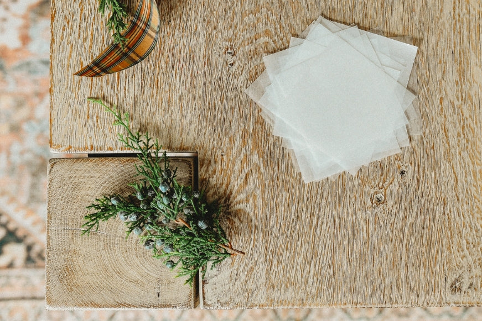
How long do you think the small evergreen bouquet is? About 16.8 centimeters.
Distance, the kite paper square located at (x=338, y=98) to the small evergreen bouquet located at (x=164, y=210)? About 16.9 centimeters.
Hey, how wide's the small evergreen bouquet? About 9.4 centimeters.
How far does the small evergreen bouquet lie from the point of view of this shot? About 51.1 centimeters.
